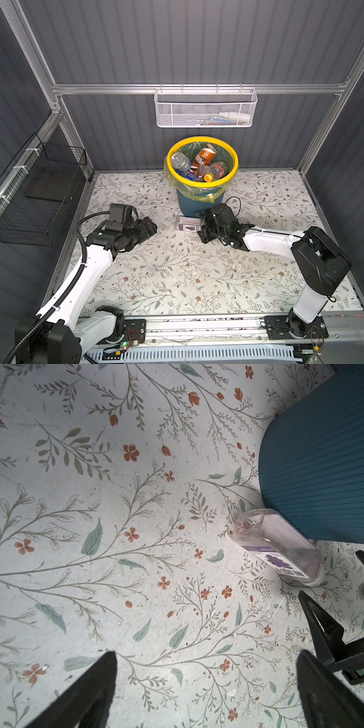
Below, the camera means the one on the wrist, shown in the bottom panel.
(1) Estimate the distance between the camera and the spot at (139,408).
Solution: From the look of it, the spot at (139,408) is 0.225 metres from the camera.
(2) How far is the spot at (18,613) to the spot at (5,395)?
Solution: The spot at (5,395) lies at a distance from the spot at (18,613) of about 0.166 metres.
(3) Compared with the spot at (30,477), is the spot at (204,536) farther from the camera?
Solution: Yes.
